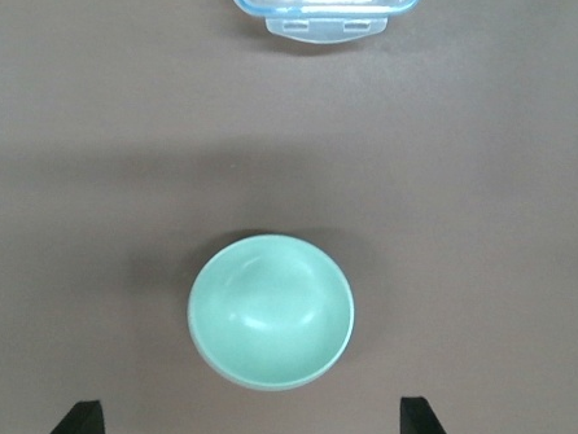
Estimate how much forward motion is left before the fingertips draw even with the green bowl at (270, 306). 28.6 centimetres
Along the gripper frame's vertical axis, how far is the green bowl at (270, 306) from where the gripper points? 4.7 centimetres down
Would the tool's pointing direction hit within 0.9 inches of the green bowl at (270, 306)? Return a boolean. false
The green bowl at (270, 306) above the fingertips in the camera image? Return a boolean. true
